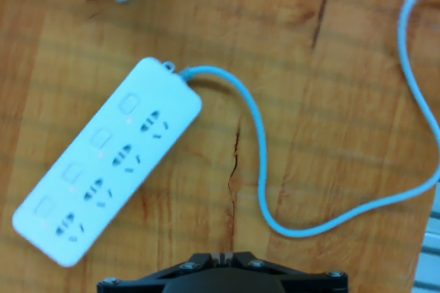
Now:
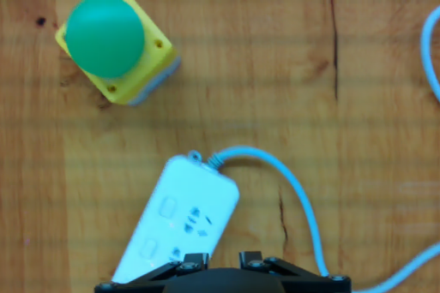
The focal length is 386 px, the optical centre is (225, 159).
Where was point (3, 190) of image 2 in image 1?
out of view
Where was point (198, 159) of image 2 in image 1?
[170, 70]
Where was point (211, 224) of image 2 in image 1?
[167, 129]
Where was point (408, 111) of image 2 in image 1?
[374, 76]
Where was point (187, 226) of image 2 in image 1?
[144, 126]
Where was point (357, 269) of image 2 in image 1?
[294, 209]
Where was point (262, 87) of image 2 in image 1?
[247, 19]
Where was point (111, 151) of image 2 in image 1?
[87, 41]
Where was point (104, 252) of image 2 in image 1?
[56, 138]
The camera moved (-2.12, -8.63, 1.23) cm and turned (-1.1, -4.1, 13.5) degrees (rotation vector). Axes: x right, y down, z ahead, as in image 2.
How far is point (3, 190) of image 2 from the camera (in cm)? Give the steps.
In image 1: out of view, so can't triangulate
Estimated depth ~ 39.1 cm
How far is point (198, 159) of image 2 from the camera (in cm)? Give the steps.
In image 1: (170, 70)
Lens distortion: small
Corrected for the turn = (170, 70) rotated by (1.1, 4.1, -13.5) degrees = (178, 75)
Parallax in y = 75 - 159 = -84 px
Pixels from centre = 75 - 159 = -84 px
Depth = (focal length * move down - pixels from centre * move ahead) / parallax = (386 * (-8.63) - (-84) * 1.23) / (-84) = (-3331.18 - (-103.32)) / (-84) = -3227.86 / (-84) = 38.4 cm
